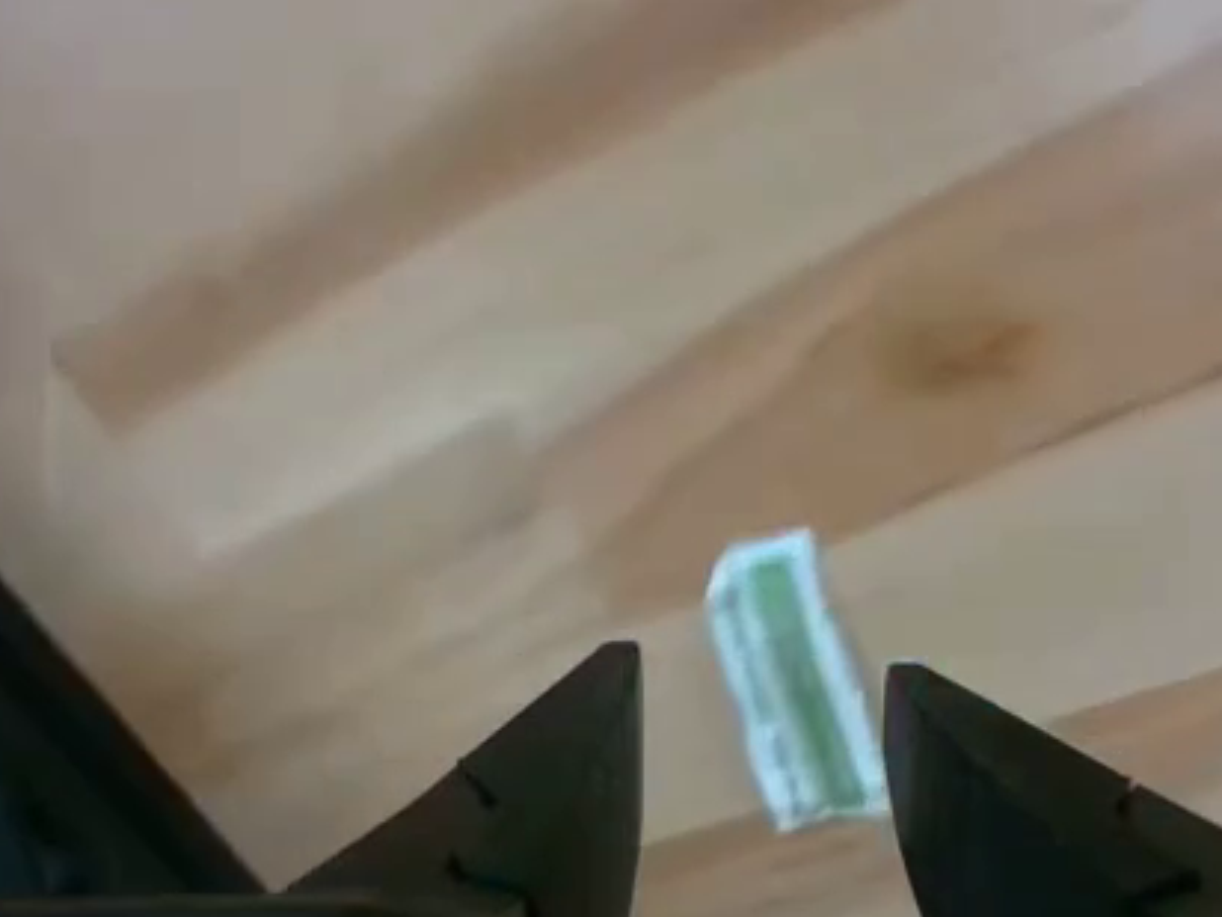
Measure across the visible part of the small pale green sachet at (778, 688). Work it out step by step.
Real span ≈ 2.3 cm
Edges: (735, 703), (857, 664)
Span in pixels = √((857 − 735)² + (703 − 664)²) = 128 px
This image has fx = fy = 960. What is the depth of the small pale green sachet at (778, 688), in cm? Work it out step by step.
Depth = focal length × real span ÷ span in pixels = 960 × 2.3 ÷ 128 = 17.2 cm
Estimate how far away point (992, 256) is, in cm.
13.2
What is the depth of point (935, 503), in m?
0.149
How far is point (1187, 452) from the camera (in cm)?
13.8
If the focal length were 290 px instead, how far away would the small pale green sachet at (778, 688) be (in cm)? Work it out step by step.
Depth = focal length × real span ÷ span in pixels = 290 × 2.3 ÷ 128 = 5.2 cm
